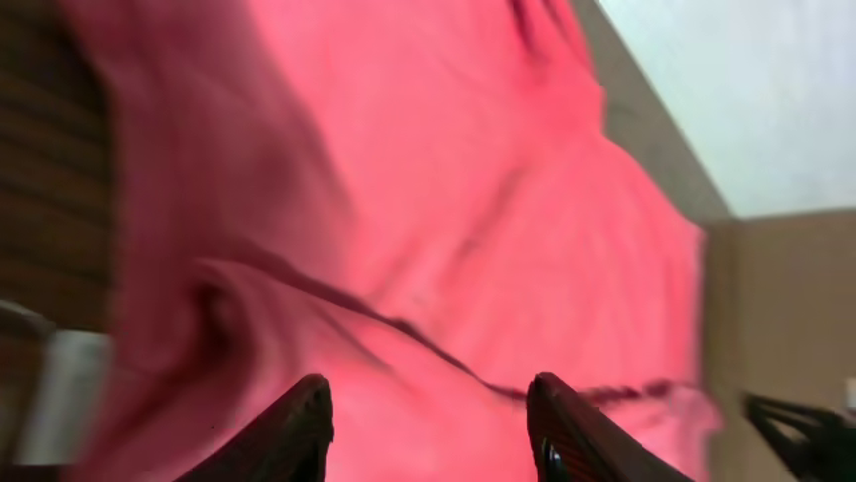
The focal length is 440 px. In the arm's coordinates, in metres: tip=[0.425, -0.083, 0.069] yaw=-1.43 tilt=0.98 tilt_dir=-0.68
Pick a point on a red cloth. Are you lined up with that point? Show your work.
Red cloth: pixel (367, 151)
Going straight down, the gripper lands at: (258, 362)
Offset right in the image ≈ 0.043 m
Offset up in the image ≈ 0.086 m
Image right, in the arm's axes = (cos(yaw), sin(yaw)) = (cos(-1.43), sin(-1.43)) = (0.140, -0.990)
Image up, in the arm's axes = (-sin(yaw), cos(yaw)) = (0.990, 0.140)
Move = offset right * image right + offset up * image up = 0.043 * (0.140, -0.990) + 0.086 * (0.990, 0.140) = (0.091, -0.031) m
New position = tip + move = (0.425, -0.083) + (0.091, -0.031) = (0.516, -0.114) m
Distance to move = sqrt(0.091^2 + (-0.031)^2) = 0.096 m
Lined up (within 0.02 m)? 0.096 >= 0.02, so no
